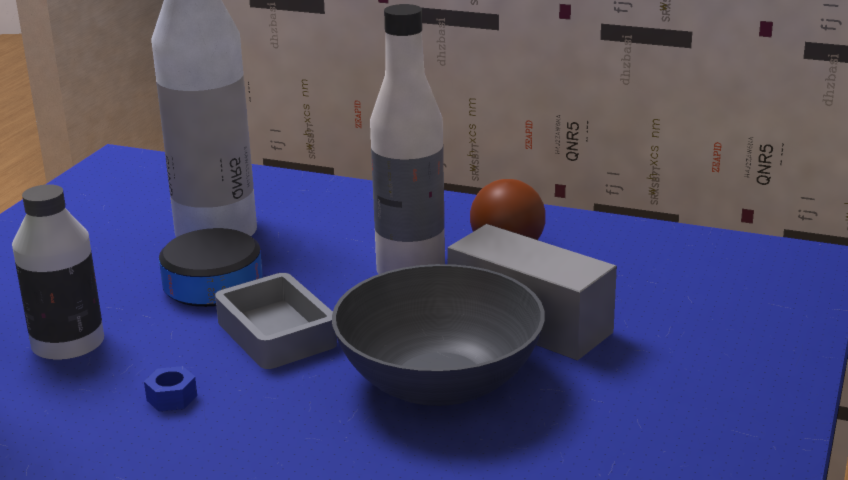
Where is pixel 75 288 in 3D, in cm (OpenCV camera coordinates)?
(-26.5, 3.7, 98.9)

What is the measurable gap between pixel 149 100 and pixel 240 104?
2251 mm

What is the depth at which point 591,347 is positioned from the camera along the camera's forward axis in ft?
3.29

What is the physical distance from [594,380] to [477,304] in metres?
0.11

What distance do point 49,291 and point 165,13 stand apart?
26.7 centimetres

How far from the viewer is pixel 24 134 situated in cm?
374.5

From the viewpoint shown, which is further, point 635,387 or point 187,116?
point 187,116

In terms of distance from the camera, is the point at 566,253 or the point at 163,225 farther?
the point at 163,225

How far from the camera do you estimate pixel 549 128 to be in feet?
4.95

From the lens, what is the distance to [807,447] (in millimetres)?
885

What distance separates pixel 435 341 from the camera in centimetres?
100.7

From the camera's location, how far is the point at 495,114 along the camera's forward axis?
152.5 cm

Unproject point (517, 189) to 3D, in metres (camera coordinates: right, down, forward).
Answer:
(0.081, -0.043, 1.119)

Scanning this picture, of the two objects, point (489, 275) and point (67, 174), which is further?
point (67, 174)

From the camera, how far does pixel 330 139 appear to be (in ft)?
5.33

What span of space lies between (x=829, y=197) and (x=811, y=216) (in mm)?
30

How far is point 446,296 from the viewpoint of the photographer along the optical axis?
101.6 cm
